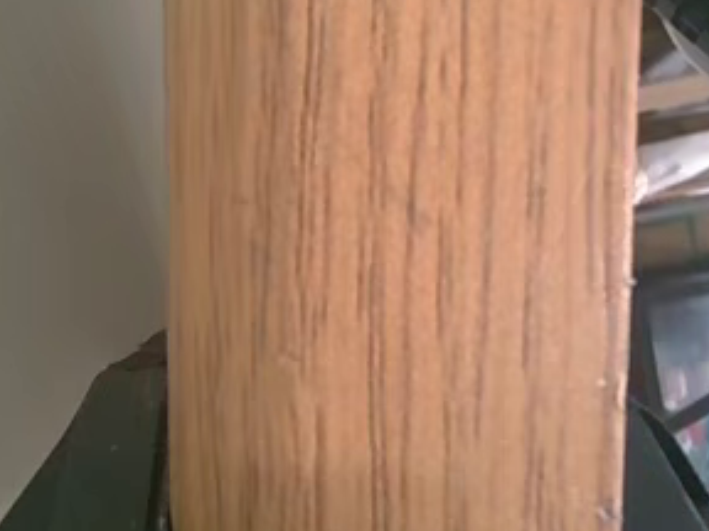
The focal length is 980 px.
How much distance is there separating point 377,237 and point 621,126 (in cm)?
1.7

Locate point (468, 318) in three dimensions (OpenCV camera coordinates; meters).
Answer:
(0.006, 0.003, 0.057)

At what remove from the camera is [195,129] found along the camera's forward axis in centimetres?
6.1

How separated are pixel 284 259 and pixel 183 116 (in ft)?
0.042

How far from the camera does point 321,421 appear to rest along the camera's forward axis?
5.7cm

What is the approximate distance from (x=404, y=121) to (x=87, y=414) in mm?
36

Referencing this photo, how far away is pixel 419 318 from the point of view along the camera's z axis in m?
0.057

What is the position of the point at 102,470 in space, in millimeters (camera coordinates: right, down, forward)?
(-18, 15, 70)

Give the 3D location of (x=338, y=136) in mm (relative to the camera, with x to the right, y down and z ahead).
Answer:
(-1, -7, 57)

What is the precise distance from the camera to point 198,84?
0.201 feet

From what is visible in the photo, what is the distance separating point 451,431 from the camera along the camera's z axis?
0.057 metres

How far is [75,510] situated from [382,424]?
0.025 meters

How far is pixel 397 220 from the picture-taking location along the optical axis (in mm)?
56

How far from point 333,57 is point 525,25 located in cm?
1.1

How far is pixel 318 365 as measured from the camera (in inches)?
2.23

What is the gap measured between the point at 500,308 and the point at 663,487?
2.7cm

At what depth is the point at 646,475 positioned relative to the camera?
0.076 metres

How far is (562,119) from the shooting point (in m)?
0.058
